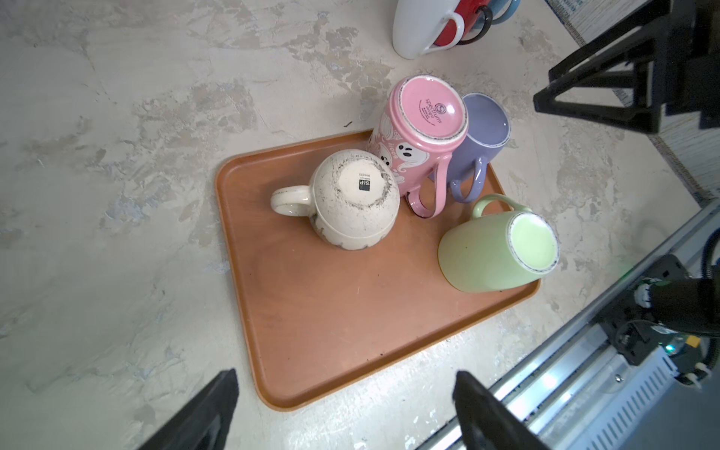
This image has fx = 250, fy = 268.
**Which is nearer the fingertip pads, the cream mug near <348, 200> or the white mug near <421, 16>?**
the cream mug

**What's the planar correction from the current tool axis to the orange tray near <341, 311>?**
0.2 cm to the left; 13.3 cm down

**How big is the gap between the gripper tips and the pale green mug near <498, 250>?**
21.2 cm

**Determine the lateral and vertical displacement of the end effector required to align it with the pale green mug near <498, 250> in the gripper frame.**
15.1 cm to the right; 4.8 cm down

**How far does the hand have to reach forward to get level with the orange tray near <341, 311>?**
15.3 cm

